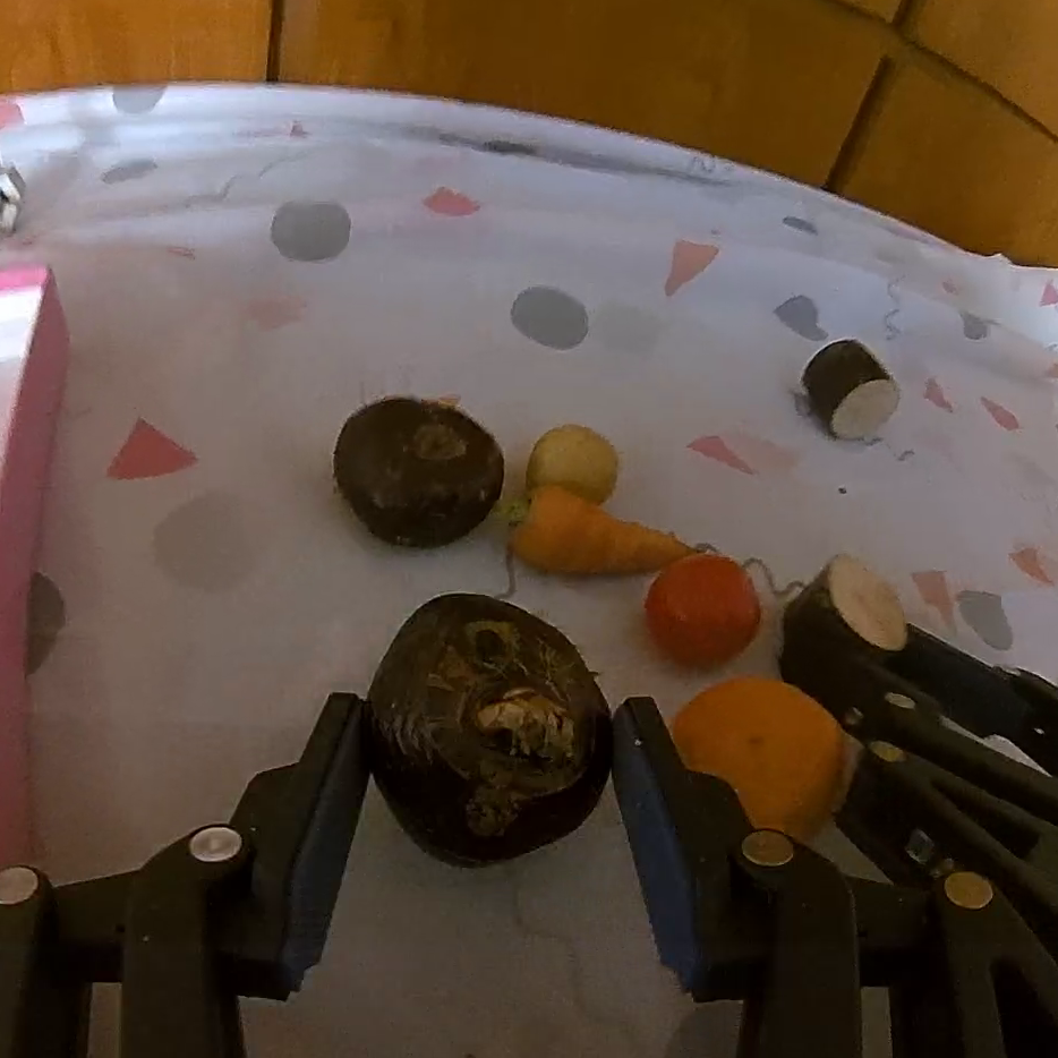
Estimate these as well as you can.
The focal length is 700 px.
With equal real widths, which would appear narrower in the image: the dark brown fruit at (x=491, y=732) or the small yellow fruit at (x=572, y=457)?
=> the small yellow fruit
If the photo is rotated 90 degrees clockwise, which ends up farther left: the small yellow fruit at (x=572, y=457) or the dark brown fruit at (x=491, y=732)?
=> the dark brown fruit
